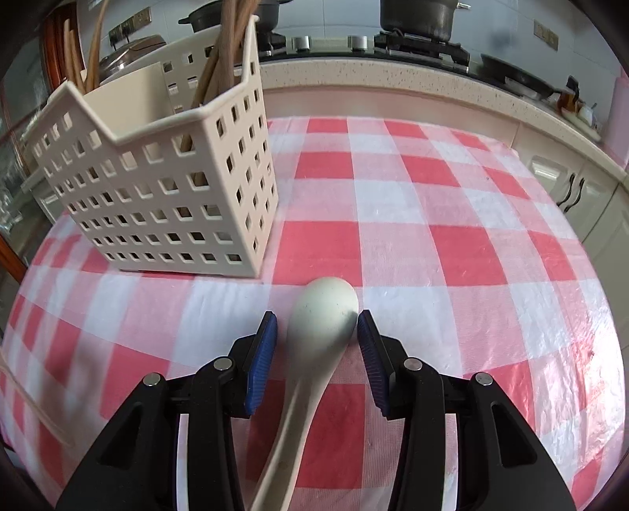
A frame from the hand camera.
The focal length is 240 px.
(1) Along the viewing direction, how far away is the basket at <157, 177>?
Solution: 87 mm
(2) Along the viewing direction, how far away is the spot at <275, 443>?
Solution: 89 mm
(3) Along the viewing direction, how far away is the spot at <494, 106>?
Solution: 253 mm
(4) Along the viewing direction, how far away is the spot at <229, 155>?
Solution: 92 mm
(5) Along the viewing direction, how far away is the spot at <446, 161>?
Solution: 240 mm
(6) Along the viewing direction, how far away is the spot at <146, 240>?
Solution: 124 mm
